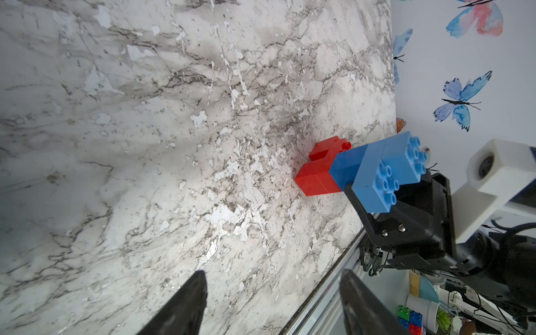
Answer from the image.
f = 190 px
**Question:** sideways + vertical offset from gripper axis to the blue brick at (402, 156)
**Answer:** 106 mm right and 30 mm up

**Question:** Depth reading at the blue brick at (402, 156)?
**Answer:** 150 mm

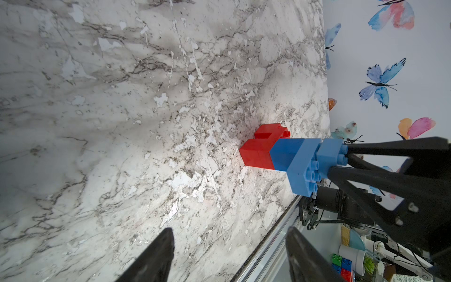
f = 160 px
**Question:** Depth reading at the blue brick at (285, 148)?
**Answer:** 206 mm

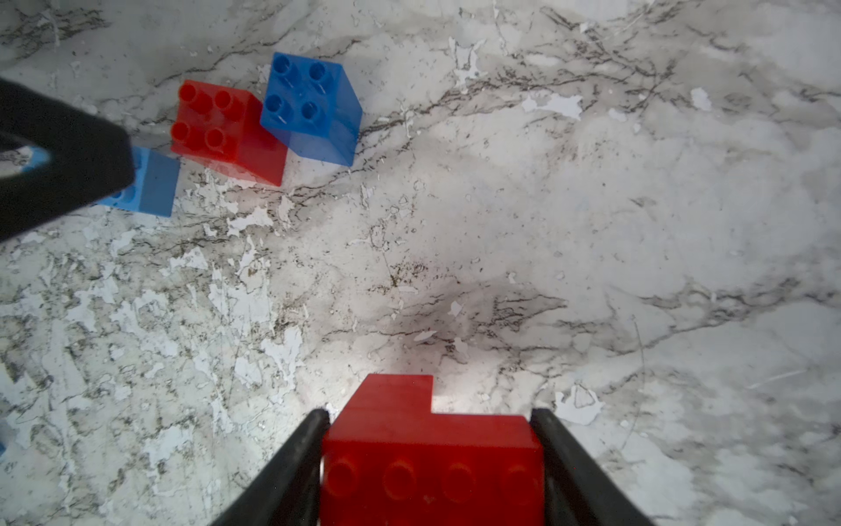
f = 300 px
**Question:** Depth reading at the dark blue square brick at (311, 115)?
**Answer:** 132 mm

